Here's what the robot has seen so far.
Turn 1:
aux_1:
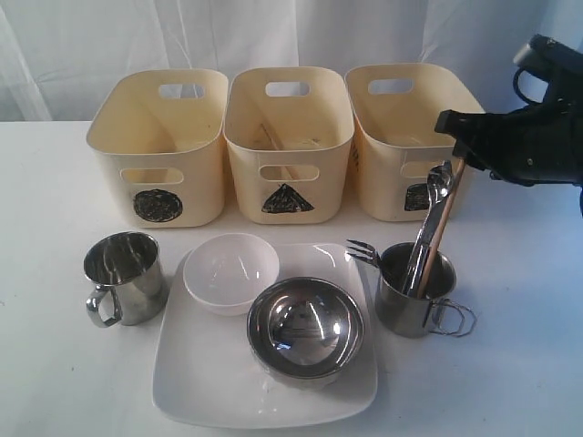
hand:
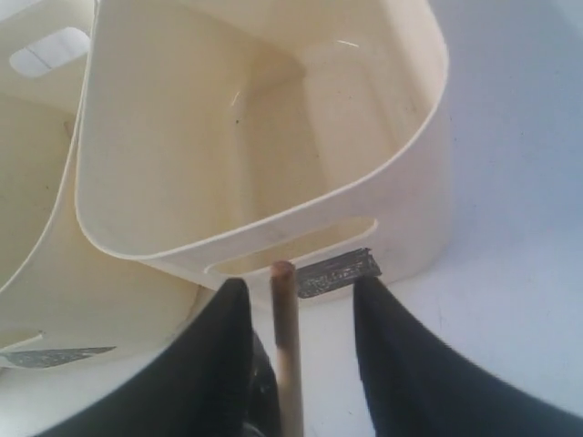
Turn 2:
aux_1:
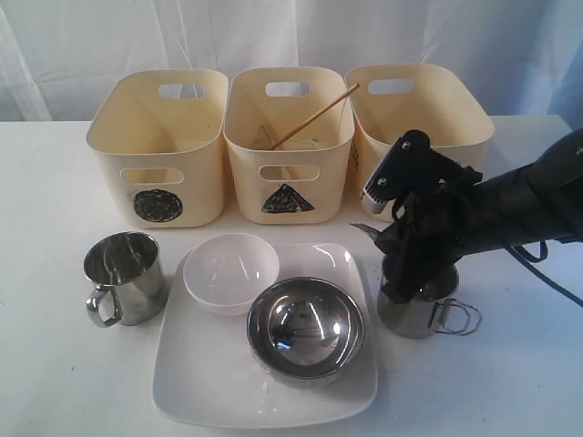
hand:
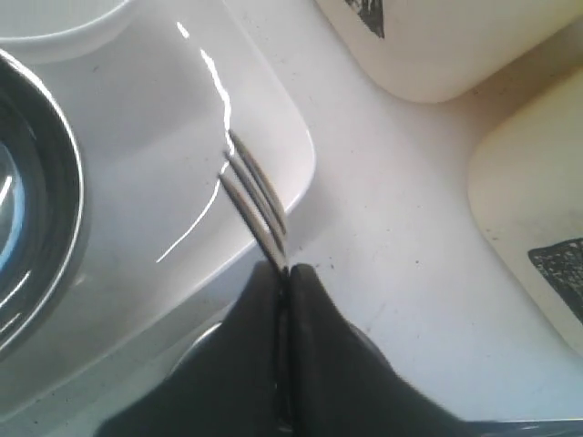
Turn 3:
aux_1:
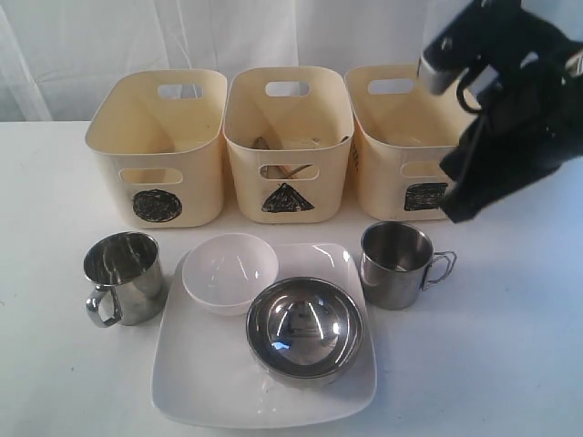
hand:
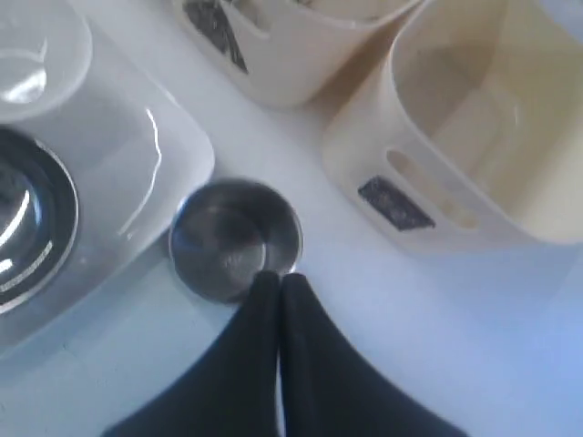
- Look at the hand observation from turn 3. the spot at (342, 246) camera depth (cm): 36.9
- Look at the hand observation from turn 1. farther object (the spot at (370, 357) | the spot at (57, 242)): spot at (57, 242)
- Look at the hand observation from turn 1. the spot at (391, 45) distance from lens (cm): 33.9
